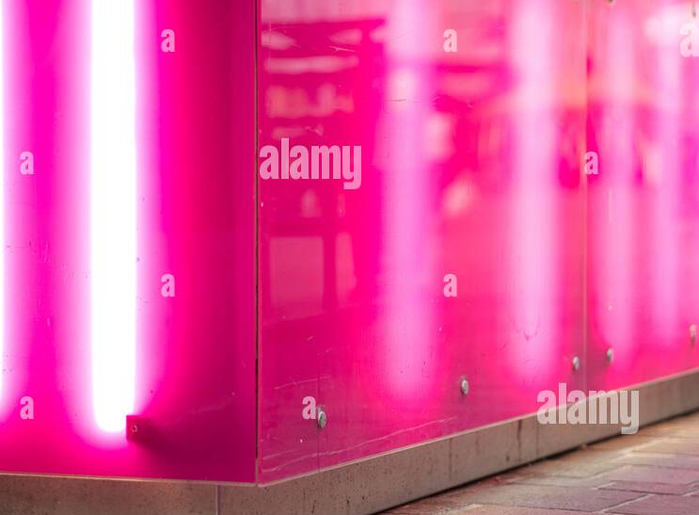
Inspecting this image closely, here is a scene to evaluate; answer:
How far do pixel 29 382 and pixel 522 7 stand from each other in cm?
265

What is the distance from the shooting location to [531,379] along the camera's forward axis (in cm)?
729

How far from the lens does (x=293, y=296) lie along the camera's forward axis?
564cm

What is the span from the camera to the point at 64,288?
5.60 m

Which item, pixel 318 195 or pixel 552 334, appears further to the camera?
pixel 552 334

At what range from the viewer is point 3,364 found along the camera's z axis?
566cm

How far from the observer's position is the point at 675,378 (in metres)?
9.25

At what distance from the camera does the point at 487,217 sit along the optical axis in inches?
274

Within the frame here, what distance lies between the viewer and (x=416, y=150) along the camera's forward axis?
6.40 meters

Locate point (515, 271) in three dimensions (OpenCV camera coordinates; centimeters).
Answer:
(65, 6, 717)

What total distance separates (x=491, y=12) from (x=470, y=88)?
0.34 meters

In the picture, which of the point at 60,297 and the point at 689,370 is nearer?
the point at 60,297

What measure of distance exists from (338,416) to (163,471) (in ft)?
2.25

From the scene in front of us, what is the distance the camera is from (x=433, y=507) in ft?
22.0

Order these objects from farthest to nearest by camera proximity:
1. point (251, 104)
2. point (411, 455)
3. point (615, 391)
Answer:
1. point (615, 391)
2. point (411, 455)
3. point (251, 104)

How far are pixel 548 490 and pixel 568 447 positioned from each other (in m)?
1.00

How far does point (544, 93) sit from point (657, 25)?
1.31m

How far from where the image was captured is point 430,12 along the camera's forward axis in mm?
6463

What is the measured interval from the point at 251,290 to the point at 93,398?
611mm

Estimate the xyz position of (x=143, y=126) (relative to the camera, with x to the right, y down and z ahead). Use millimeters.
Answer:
(-630, -400, 5514)

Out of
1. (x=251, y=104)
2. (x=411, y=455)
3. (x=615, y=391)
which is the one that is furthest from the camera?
(x=615, y=391)

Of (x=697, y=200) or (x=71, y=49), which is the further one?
(x=697, y=200)

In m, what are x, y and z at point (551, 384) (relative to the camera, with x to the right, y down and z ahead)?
(0.83, 0.52, 7.48)
